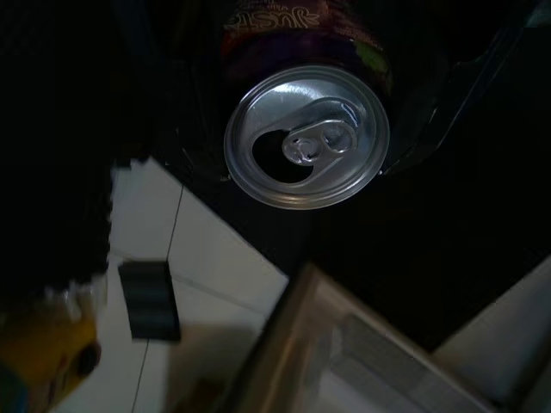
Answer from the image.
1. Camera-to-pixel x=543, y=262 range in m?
Roughly 0.616 meters
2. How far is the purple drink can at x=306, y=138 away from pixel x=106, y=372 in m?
Roughly 1.075 meters
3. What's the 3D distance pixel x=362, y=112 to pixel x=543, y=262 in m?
Roughly 0.726 meters
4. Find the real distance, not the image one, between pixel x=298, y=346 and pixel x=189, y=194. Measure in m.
Roughly 0.464 meters
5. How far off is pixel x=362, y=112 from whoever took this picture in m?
Roughly 0.075 meters
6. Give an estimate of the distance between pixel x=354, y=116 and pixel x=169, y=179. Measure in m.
Roughly 0.736 meters
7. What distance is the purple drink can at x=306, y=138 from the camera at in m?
Roughly 0.080 meters
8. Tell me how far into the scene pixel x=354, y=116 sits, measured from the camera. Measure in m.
Roughly 0.076 meters
